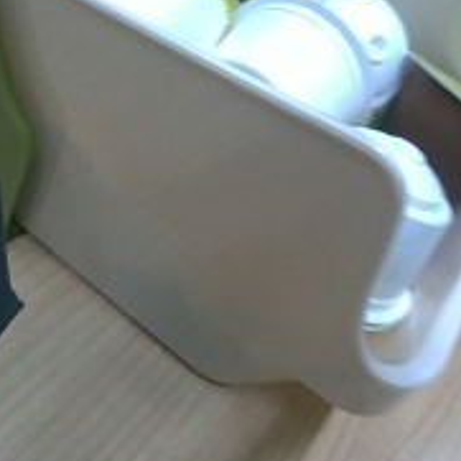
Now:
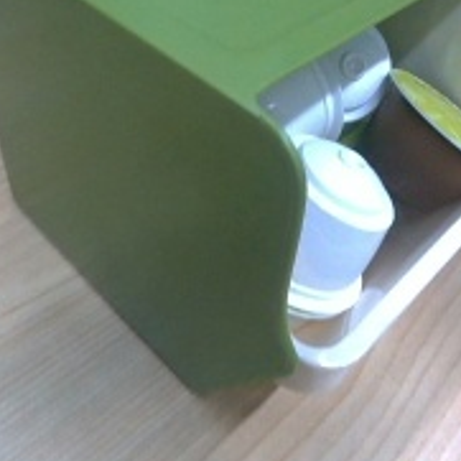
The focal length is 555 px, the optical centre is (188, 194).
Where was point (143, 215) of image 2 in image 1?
out of view
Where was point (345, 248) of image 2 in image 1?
moved
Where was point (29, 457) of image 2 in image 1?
out of view
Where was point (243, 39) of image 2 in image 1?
out of view
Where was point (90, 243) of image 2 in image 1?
out of view
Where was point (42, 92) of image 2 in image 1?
out of view
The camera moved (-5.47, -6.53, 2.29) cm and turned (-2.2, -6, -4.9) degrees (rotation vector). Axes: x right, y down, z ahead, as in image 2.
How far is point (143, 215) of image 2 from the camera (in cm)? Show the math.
In image 1: out of view, so can't triangulate
Estimated depth ≈ 15.5 cm
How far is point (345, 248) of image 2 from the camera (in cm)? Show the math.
In image 1: it moved, so can't triangulate
Estimated depth ≈ 14.7 cm
